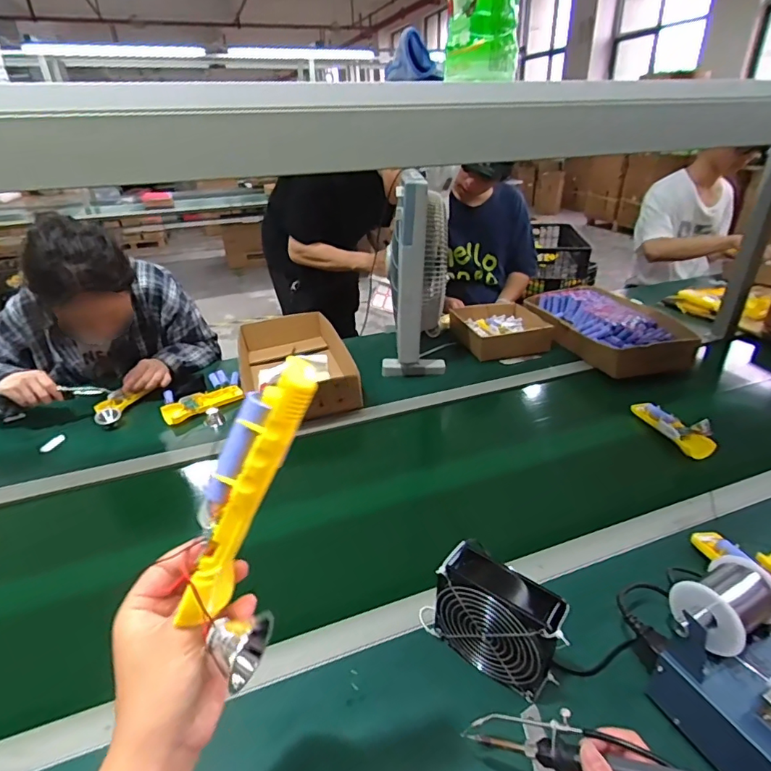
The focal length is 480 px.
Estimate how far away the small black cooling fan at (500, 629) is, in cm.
50.0
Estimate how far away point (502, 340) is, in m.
1.25
